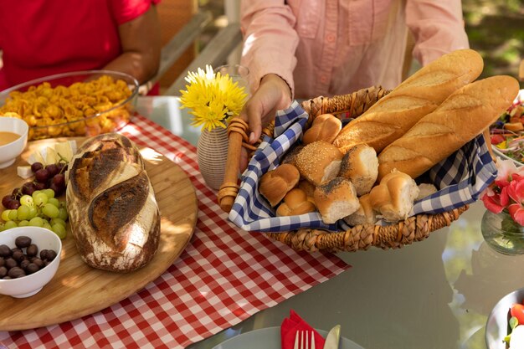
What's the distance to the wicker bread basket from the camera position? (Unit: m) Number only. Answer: 1.34
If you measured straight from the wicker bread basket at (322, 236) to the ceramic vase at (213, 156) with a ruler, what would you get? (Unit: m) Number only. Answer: 0.34
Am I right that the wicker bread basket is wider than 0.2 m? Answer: Yes.
